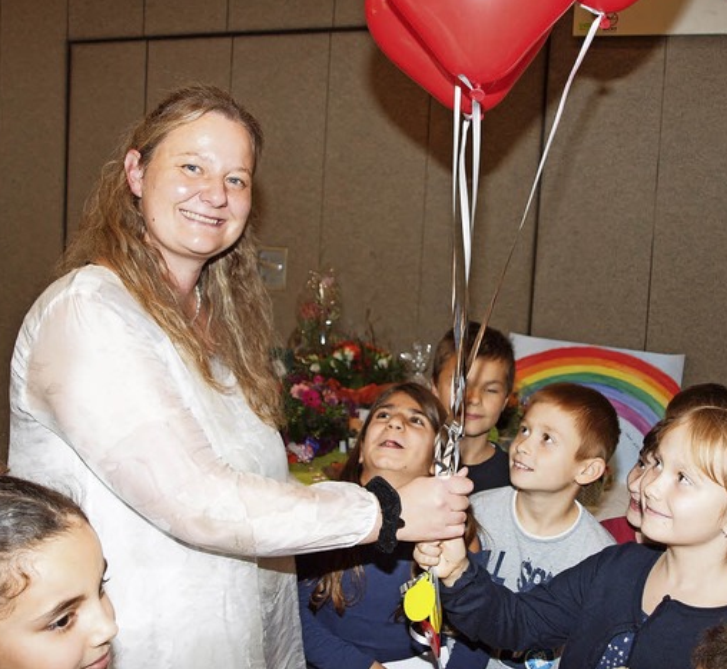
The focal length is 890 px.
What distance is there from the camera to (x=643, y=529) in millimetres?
1391

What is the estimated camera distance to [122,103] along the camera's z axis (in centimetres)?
494

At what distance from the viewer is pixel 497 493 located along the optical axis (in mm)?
2005

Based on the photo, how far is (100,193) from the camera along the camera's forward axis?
62.0 inches

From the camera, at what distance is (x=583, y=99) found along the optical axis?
387 centimetres

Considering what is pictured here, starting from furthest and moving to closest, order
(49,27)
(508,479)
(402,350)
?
(49,27)
(402,350)
(508,479)

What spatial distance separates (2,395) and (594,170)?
11.9ft

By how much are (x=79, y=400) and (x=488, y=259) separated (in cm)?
308

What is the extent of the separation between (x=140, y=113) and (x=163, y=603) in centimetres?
402

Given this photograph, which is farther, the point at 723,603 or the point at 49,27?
the point at 49,27

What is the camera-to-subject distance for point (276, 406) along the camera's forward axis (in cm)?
163

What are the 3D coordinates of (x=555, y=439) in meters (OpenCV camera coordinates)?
(0.42, 0.23, 1.92)

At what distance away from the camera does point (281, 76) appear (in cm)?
452

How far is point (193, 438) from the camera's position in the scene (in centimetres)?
126

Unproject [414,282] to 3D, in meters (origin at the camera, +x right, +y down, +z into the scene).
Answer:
(0.25, -0.25, 4.29)

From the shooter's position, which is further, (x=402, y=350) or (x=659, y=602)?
(x=402, y=350)

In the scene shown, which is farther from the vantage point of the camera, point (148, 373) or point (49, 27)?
point (49, 27)

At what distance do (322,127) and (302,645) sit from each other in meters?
3.17

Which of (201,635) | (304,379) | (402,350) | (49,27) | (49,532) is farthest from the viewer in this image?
(49,27)

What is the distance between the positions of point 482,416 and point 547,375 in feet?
4.86

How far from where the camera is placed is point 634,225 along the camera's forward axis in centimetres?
383

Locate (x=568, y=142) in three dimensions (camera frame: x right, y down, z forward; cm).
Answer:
(91, -85, 390)

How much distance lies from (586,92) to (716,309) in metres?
1.09
